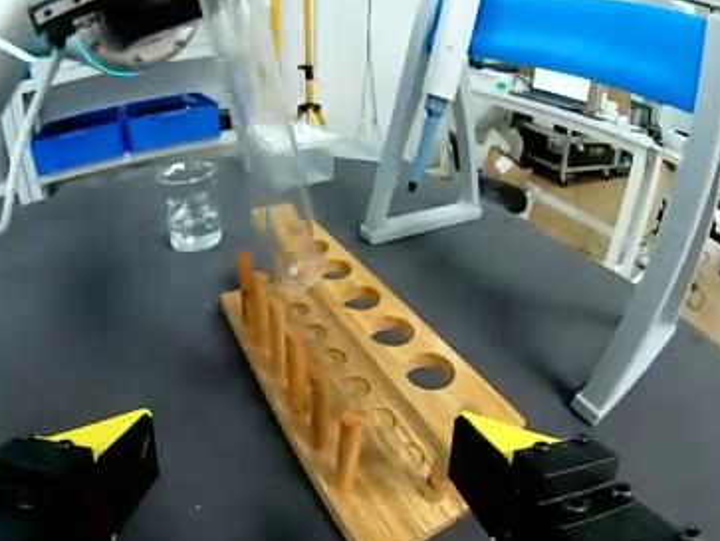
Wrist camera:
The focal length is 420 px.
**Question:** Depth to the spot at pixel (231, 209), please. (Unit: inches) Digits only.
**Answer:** 20.3

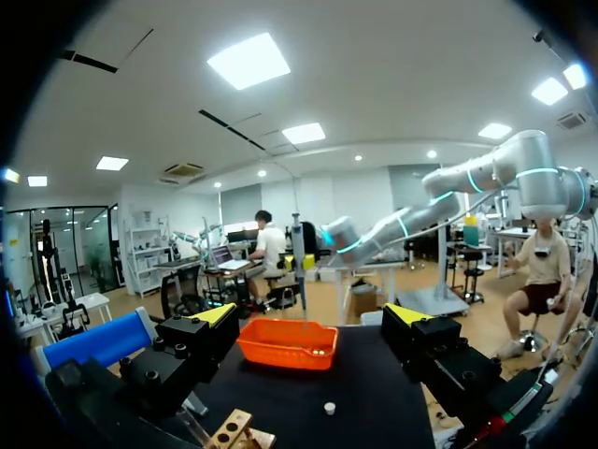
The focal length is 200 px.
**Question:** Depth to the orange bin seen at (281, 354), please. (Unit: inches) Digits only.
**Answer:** 18.2

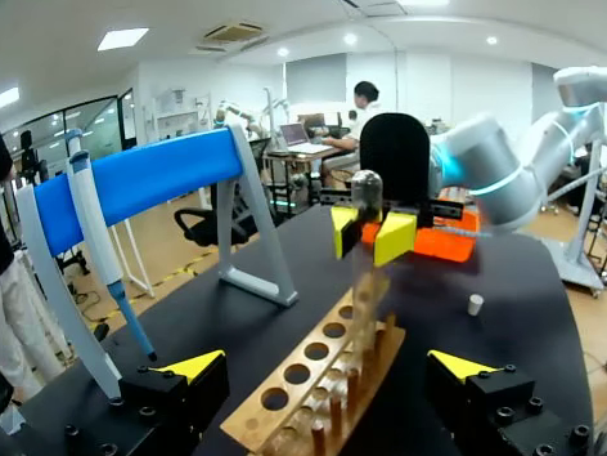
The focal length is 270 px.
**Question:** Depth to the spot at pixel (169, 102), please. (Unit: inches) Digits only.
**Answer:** 154.5

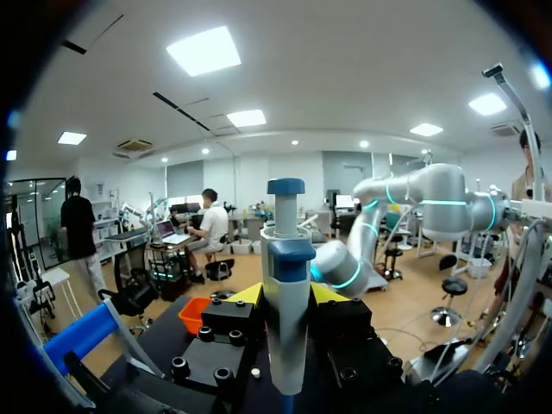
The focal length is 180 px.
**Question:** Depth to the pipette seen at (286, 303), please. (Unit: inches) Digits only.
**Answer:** 3.8

